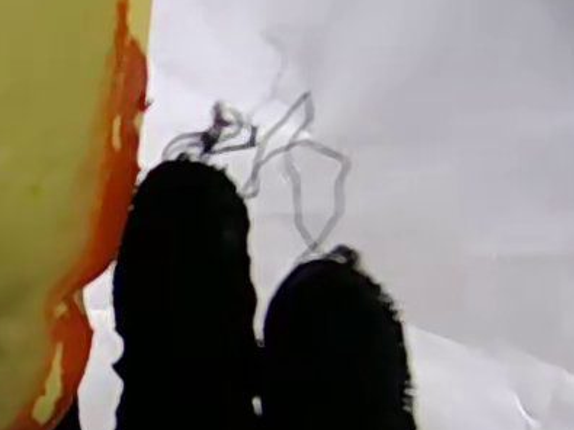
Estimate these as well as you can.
Between the spot at [0, 244] and the spot at [454, 42], which is at greater depth? Tell me briefly.
Answer: The spot at [454, 42] is the more distant one.
Please identify which of the spot at [458, 201] and the spot at [37, 374] is nearest the camera. Tell me briefly.
Answer: Closer: the spot at [37, 374]
the depth at the spot at [223, 82], in inches? Tell me briefly.
Answer: About 31.1 in from the camera.
Range to the spot at [243, 192], in inches? Tell me briefly.
Answer: Estimated at 32.2 in.
In this image, is the spot at [355, 108] over 49 in away from the camera?
Answer: nope
In the actual world, the spot at [458, 201] is how far from the spot at [355, 108], in inches? Tell me briefly.
Answer: Roughly 4.9 in in a straight line.
